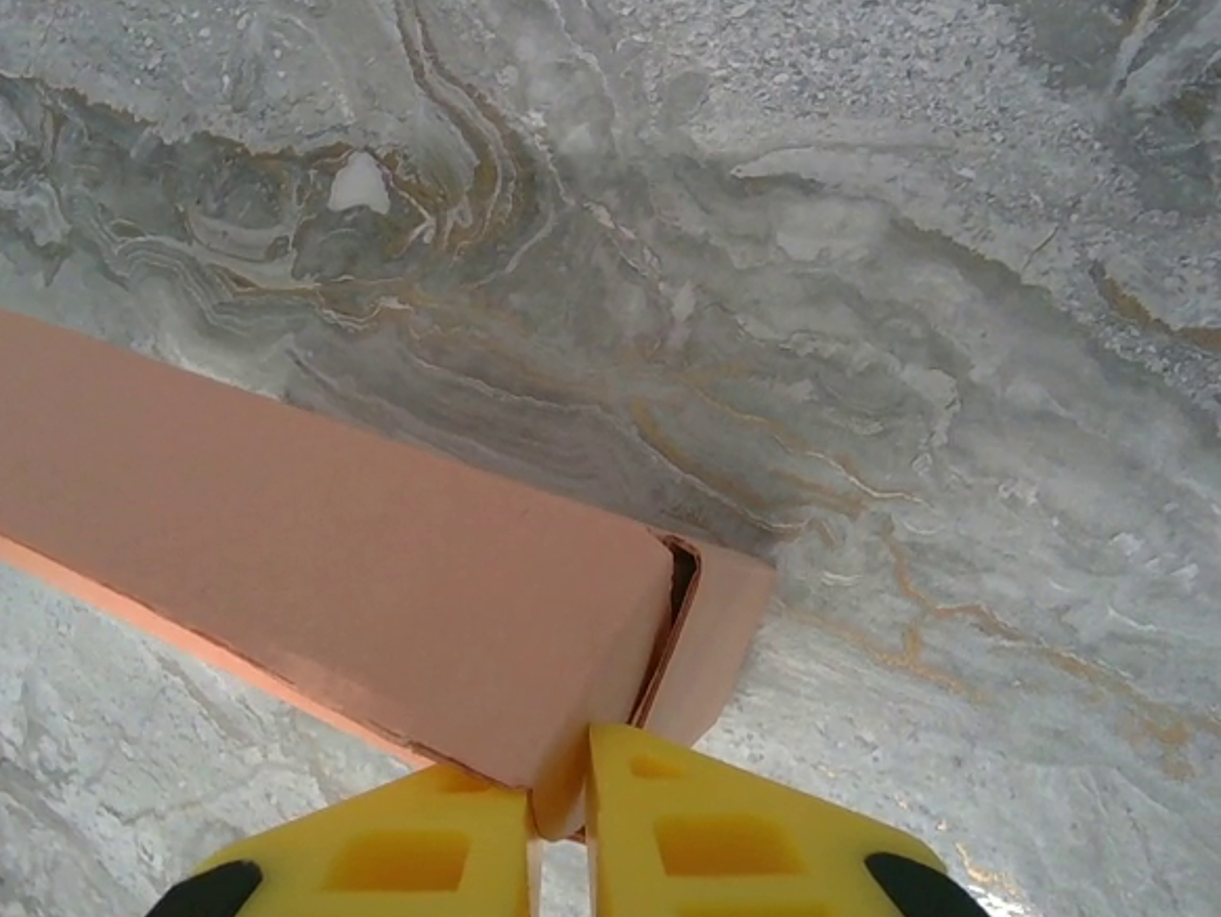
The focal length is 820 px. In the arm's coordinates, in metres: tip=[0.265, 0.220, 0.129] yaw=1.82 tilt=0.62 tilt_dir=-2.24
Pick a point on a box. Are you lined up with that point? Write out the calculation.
Box: at (458, 613)
Spot straight below the gripper: (561, 772)
Error right in the image ≈ -0.010 m
Error up in the image ≈ 0.018 m
Image right, in the arm's axes = (cos(yaw), sin(yaw)) = (cos(1.82), sin(1.82)) = (-0.247, 0.969)
Image up, in the arm's axes = (-sin(yaw), cos(yaw)) = (-0.969, -0.247)
Move = error right × image right + error up × image up = -0.010 × (-0.247, 0.969) + 0.018 × (-0.969, -0.247) = (-0.015, -0.014) m
New position = tip + move = (0.265, 0.220) + (-0.015, -0.014) = (0.250, 0.206) m
Distance to move = √((-0.015)² + (-0.014)²) = 0.021 m
Lined up (within 0.02 m)? 0.021 ≥ 0.02, so no
